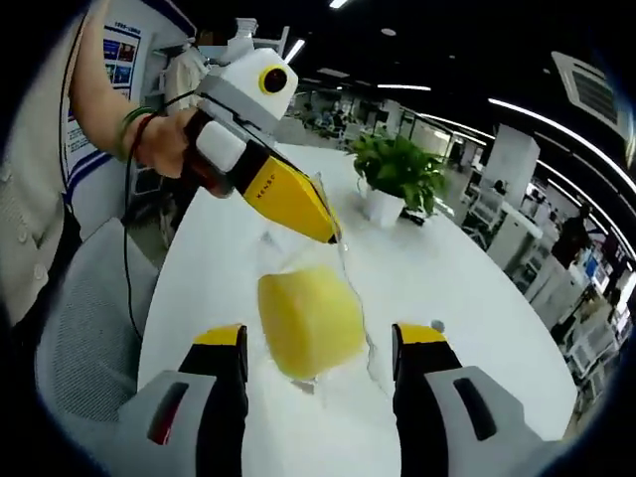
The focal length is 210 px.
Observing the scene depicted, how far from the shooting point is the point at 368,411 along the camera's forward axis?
23.3 centimetres

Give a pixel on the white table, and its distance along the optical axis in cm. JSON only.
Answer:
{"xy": [427, 268], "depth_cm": 57.3}

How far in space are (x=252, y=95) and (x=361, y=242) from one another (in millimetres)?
537

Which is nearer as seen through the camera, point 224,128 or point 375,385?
point 224,128

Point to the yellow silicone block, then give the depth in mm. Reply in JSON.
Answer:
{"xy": [309, 320], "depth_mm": 105}

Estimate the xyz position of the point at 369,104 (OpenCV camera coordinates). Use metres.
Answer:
(1.437, -3.760, 5.109)

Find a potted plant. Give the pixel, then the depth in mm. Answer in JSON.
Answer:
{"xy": [403, 179], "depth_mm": 593}

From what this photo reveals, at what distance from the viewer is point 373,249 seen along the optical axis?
604 mm

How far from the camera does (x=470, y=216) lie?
2640 mm

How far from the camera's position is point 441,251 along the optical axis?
676mm

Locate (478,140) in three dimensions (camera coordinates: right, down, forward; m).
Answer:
(4.012, -2.384, 3.765)

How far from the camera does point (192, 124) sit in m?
0.11

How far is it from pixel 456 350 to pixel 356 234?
1.482 feet

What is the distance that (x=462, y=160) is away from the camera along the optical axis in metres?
4.22

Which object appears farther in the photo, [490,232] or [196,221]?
[490,232]

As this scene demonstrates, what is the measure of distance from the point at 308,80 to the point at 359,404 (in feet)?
21.77

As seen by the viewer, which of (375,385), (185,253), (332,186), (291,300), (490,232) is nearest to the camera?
(291,300)

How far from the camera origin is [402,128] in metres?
5.04

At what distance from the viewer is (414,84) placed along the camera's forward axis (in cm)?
392.7

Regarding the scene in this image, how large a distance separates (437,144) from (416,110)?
1248 millimetres
